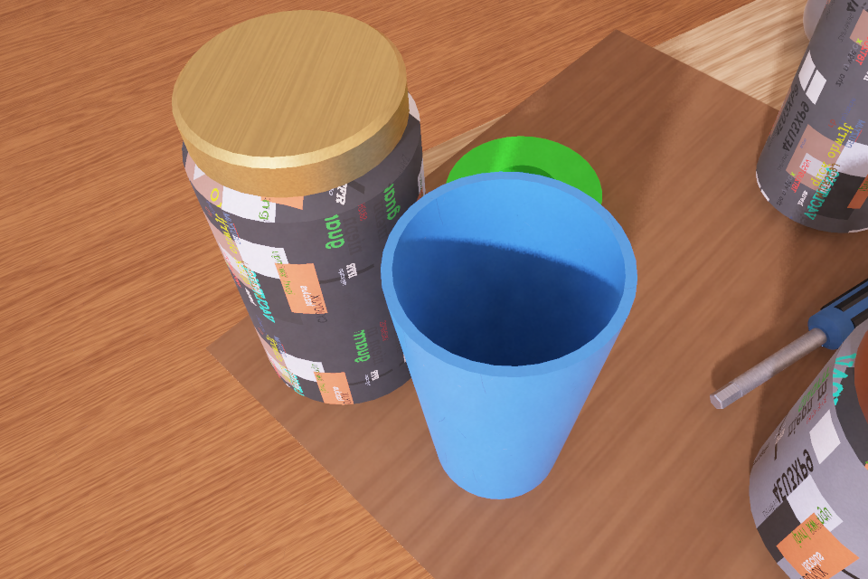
Query: distance from camera to the jar at (306, 188) in metres?
Result: 0.198m
Query: Which object lies further away from the lens, the cup at (507, 307) or the spot at pixel (815, 364)?
Result: the spot at pixel (815, 364)
Query: What's the camera's distance to the spot at pixel (594, 434) in metres?
Result: 0.289m
Query: Which is nearest the camera out of the spot at pixel (168, 359) and the spot at pixel (404, 175)?
Result: the spot at pixel (404, 175)
Query: Please identify which of the spot at pixel (283, 317) and the spot at pixel (439, 356) is nearest the camera.
Result: the spot at pixel (439, 356)
Query: does the spot at pixel (179, 91) exceed 0.08m in distance from the camera
(Y/N)
Result: Y
Query: Measure how far the jar at (306, 188) and the cup at (507, 307) are from each other. [metres]
Result: 0.091m
